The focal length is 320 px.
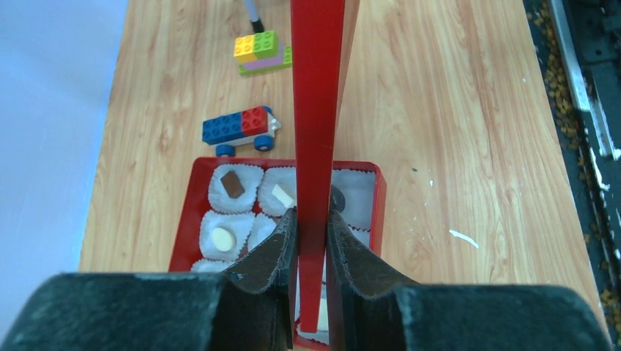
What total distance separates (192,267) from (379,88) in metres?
0.351

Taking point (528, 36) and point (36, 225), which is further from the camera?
point (36, 225)

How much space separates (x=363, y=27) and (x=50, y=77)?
1.712 feet

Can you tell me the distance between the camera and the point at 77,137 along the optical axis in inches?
21.86

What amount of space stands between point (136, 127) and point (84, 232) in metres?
0.201

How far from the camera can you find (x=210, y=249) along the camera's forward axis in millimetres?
433

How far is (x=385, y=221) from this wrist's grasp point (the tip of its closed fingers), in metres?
0.249

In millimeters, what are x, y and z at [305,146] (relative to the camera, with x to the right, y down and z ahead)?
(-3, -10, 99)

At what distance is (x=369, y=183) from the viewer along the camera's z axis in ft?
1.233

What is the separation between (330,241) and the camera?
0.106m

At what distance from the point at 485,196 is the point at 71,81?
684mm

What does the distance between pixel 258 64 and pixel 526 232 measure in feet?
1.366

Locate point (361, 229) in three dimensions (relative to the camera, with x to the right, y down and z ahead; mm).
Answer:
(52, 59, 364)

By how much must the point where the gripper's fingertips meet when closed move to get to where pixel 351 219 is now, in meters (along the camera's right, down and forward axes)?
(0.042, 0.031, 0.223)

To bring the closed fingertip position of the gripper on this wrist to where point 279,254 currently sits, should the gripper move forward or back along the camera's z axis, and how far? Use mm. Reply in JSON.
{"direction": "back", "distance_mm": 58}

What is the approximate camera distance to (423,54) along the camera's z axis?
42.3 centimetres

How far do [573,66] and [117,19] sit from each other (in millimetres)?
797

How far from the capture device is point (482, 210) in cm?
35.0

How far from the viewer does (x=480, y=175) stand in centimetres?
36.0

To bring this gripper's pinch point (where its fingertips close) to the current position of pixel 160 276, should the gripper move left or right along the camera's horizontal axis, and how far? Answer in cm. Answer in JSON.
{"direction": "left", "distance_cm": 1.6}

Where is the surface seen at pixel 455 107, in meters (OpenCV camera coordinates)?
(0.172, -0.088, 0.390)

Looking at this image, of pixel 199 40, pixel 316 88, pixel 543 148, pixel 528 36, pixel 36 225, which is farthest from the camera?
pixel 199 40

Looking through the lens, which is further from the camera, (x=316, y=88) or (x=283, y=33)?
(x=283, y=33)

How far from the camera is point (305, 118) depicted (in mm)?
92

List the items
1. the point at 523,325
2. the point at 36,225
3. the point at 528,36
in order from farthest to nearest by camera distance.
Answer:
the point at 36,225 > the point at 528,36 > the point at 523,325

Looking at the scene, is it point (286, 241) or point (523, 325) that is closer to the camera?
point (523, 325)

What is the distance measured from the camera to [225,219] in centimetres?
42.8
